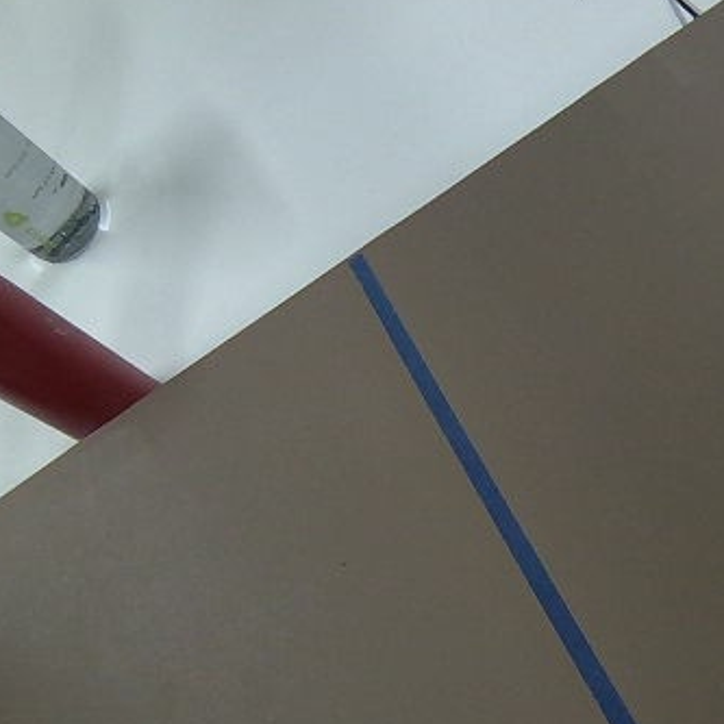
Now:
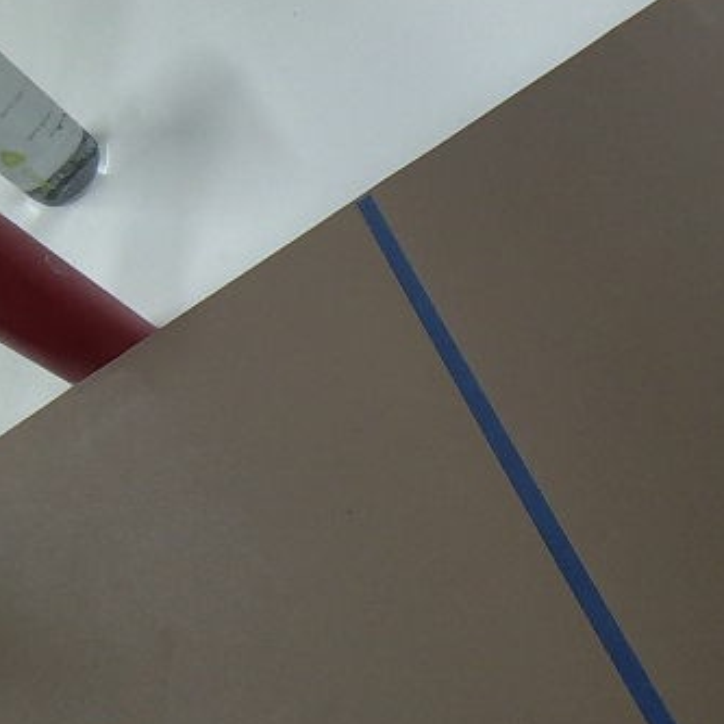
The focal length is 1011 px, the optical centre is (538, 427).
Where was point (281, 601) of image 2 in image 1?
[280, 652]
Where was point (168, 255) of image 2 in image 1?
[168, 309]
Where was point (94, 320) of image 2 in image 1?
[97, 378]
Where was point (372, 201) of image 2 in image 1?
[364, 258]
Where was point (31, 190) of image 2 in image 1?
[34, 248]
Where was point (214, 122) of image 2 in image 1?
[211, 179]
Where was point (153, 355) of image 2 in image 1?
[154, 412]
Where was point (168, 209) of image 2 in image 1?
[168, 264]
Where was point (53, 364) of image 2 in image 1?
[58, 421]
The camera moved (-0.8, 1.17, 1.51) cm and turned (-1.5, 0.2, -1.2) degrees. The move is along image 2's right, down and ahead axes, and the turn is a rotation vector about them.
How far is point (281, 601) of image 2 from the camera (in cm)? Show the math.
In image 1: (280, 652)
Lens distortion: small
With the camera's turn undone = (280, 652) rotated by (1.5, -0.2, 1.2) degrees = (273, 619)
Shift in y = 619 − 601 = 18 px
Pixels from centre = 619 − 427 = 192 px
Depth = (focal length × move down − pixels from centre × move ahead) ÷ shift = (1011 × 1.17 − 192 × 1.51) ÷ 18 = (1182.87 − 289.92) ÷ 18 = 892.95 ÷ 18 = 49.6 cm
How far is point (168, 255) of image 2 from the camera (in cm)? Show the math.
In image 1: (168, 309)
Lens distortion: small
With the camera's turn undone = (168, 309) rotated by (1.5, -0.2, 1.2) degrees = (166, 274)
Shift in y = 274 − 255 = 19 px
Pixels from centre = 274 − 427 = -153 px
Depth = (focal length × move down − pixels from centre × move ahead) ÷ shift = (1011 × 1.17 − (-153) × 1.51) ÷ 19 = (1182.87 − (-231.03)) ÷ 19 = 1413.9 ÷ 19 = 74.4 cm
